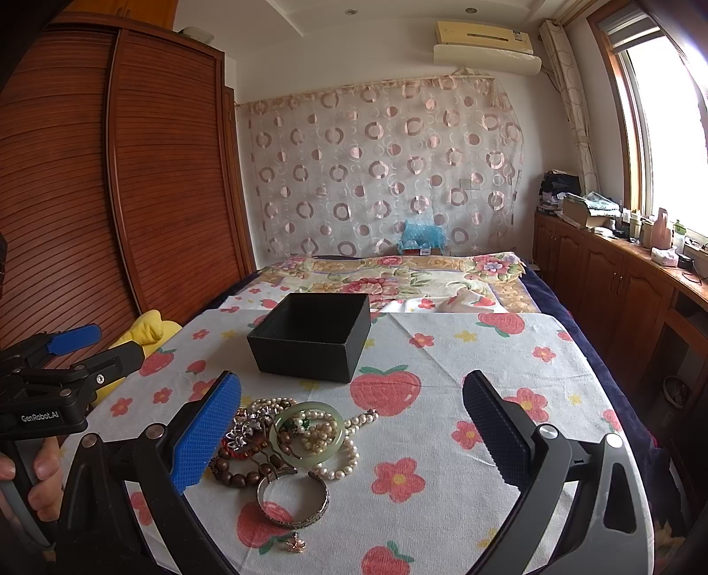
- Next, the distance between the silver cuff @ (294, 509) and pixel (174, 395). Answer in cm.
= 23.9
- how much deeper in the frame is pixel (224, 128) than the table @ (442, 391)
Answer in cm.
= 86.4
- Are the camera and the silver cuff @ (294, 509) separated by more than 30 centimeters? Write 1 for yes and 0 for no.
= 0
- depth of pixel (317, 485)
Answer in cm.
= 19.1
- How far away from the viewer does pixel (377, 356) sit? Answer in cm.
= 35.0
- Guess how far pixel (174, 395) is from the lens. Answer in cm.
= 29.8
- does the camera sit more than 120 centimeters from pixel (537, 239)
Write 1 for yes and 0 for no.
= 1
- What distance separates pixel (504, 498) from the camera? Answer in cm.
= 14.9
